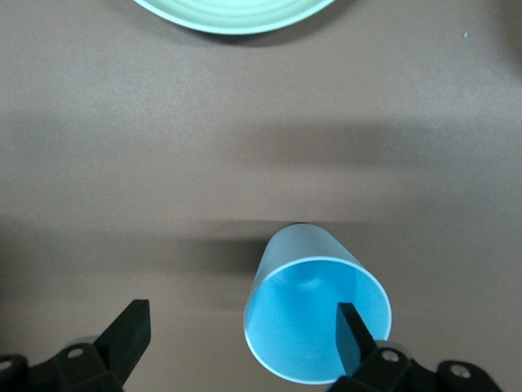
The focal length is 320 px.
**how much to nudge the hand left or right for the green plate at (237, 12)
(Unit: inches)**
left 0.2 in

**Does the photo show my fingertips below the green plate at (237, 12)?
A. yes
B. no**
A. yes

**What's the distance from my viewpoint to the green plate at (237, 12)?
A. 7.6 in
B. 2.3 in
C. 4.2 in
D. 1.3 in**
A. 7.6 in

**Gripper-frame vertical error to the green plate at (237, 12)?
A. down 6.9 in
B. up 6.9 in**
B. up 6.9 in

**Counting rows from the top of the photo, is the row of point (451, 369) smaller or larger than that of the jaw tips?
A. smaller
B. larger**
B. larger

